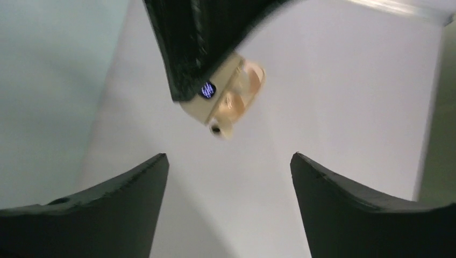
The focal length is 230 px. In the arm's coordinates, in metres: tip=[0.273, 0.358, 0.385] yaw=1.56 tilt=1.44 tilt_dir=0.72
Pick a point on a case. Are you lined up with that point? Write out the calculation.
Case: pixel (226, 102)
Going straight down, the gripper lands: left of the picture
Gap right in the picture ≈ 0.033 m
Gap up in the picture ≈ -0.010 m
Picture right, in the arm's axes = (cos(yaw), sin(yaw)) = (cos(1.56), sin(1.56)) = (0.011, 1.000)
Picture up, in the arm's axes = (-sin(yaw), cos(yaw)) = (-1.000, 0.011)
Move = gap right × picture right + gap up × picture up = 0.033 × (0.011, 1.000) + (-0.010) × (-1.000, 0.011) = (0.010, 0.033) m
New position = tip + move = (0.273, 0.358) + (0.010, 0.033) = (0.283, 0.391) m
Distance to move = √(0.010² + 0.033²) = 0.034 m
Lined up (within 0.02 m)? 0.034 ≥ 0.02, so no
